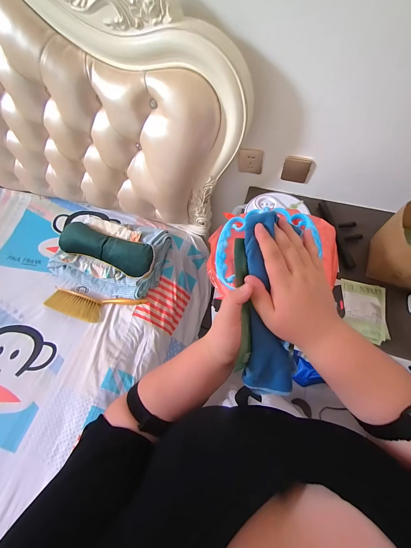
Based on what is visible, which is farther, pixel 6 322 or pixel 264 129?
pixel 6 322

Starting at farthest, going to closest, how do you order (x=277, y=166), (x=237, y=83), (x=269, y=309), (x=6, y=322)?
(x=6, y=322)
(x=277, y=166)
(x=237, y=83)
(x=269, y=309)

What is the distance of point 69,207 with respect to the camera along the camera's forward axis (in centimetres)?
124.8

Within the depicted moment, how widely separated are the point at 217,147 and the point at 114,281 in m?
0.640

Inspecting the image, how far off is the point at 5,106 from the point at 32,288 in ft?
2.174

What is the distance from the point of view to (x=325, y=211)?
866 millimetres

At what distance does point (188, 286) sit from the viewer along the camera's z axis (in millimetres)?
1068

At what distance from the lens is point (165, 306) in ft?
3.235

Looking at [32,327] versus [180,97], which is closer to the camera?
[180,97]

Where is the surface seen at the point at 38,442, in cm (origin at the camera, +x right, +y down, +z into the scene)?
(-52.6, 53.2, 76.1)

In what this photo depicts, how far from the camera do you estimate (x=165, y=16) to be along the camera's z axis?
0.529 meters

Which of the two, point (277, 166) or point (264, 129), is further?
point (277, 166)

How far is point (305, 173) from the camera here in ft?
2.720

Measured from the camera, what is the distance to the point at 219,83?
596 millimetres

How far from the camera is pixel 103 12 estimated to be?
55.8 centimetres

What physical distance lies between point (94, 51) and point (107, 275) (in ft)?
2.305

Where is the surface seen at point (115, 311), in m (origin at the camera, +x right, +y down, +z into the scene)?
(-0.359, 0.150, 0.959)

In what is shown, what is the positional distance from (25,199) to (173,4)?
1.186 metres

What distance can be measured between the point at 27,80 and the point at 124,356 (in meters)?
0.930

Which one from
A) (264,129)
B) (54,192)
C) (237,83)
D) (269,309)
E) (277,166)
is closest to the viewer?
(269,309)

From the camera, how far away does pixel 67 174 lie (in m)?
1.039

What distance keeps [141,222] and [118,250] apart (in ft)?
0.816

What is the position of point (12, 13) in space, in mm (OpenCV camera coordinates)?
(-485, -656, 607)
